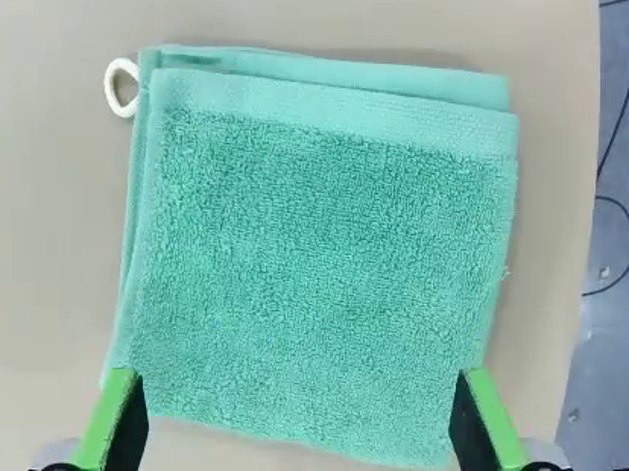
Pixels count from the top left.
the green towel seen at (x=319, y=213) depth: 23 cm
the green towel seen at (x=319, y=213) est. width: 17 cm
